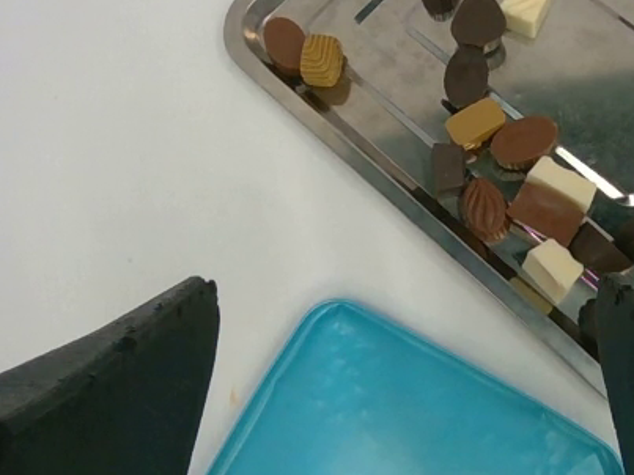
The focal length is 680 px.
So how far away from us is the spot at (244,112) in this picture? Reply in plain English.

Roughly 416mm from the viewpoint.

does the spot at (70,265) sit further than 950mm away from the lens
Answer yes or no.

No

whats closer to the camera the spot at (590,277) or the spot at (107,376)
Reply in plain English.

I'd say the spot at (107,376).

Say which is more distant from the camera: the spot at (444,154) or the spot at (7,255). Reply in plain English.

The spot at (7,255).

